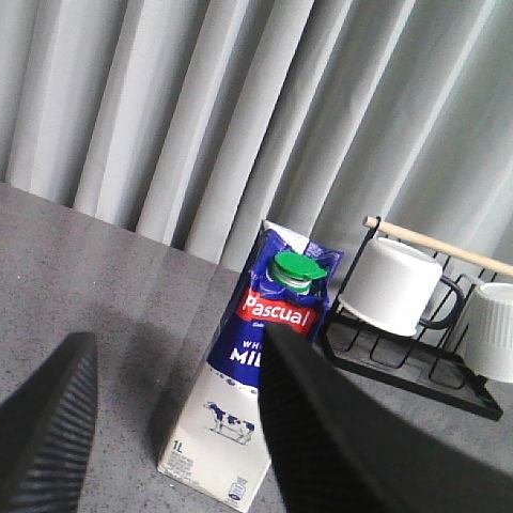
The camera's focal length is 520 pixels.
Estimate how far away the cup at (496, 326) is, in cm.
60.7
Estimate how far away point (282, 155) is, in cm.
74.9
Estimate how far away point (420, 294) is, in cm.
59.2
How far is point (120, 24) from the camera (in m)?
0.758
